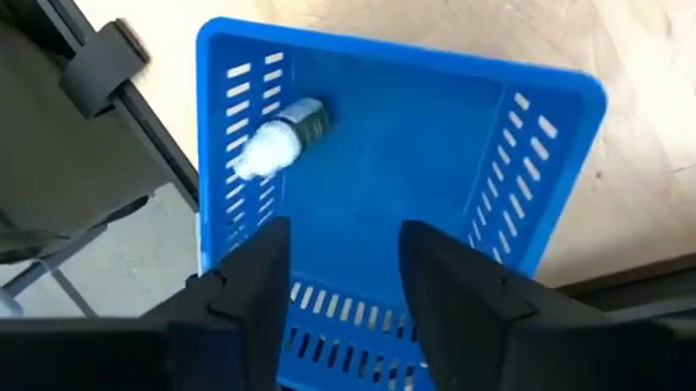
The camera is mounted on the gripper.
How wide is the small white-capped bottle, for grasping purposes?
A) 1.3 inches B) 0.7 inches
B) 0.7 inches
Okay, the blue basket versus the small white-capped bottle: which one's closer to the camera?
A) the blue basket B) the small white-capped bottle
B) the small white-capped bottle
